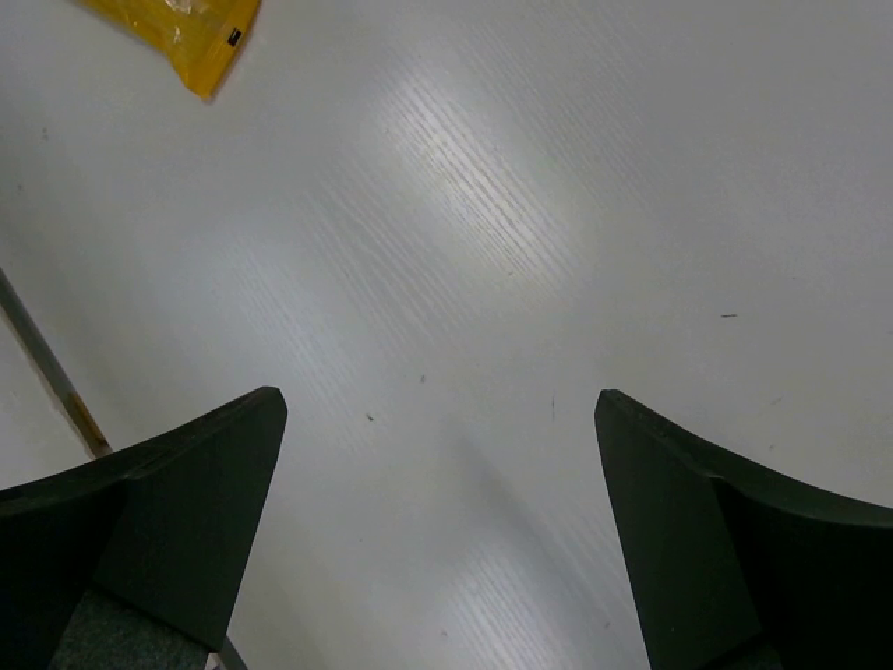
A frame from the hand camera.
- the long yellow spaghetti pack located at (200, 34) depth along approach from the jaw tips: 0.251 meters.
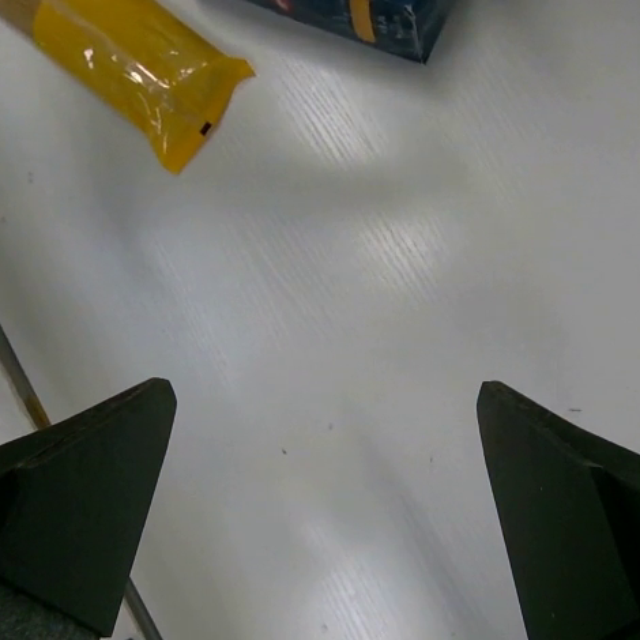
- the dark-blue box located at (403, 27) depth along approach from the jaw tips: 0.263 meters.
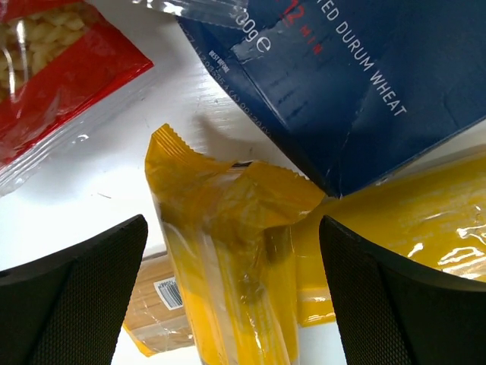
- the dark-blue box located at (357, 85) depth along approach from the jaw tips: 0.007 meters.
